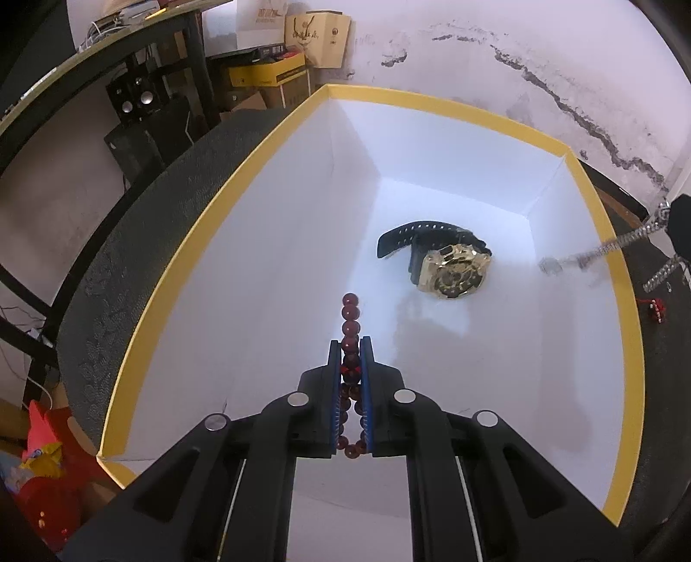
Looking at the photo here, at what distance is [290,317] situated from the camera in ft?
0.653

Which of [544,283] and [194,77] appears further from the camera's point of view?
[194,77]

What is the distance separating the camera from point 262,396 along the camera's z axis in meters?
0.168

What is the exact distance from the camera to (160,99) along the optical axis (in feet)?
1.889

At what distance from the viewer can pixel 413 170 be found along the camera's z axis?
0.834ft

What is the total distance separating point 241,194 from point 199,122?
956 millimetres

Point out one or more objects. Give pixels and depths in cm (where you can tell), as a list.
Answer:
- gold watch (454, 273): 18.0 cm
- dark red bead bracelet (350, 320)

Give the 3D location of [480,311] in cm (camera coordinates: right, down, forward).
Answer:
(11.1, 2.6, 19.9)

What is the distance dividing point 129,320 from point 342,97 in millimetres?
299

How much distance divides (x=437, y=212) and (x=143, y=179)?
1129mm

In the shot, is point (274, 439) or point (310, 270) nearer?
point (274, 439)

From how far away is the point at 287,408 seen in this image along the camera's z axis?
0.074 metres

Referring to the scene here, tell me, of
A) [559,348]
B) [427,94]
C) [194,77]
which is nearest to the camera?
[559,348]

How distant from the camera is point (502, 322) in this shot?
0.193 metres

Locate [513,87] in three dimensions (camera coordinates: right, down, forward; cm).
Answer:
(88.0, -101.3, 90.3)

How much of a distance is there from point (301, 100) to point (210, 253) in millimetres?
1349

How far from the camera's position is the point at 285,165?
6.98 inches

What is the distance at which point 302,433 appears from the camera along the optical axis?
0.069 metres
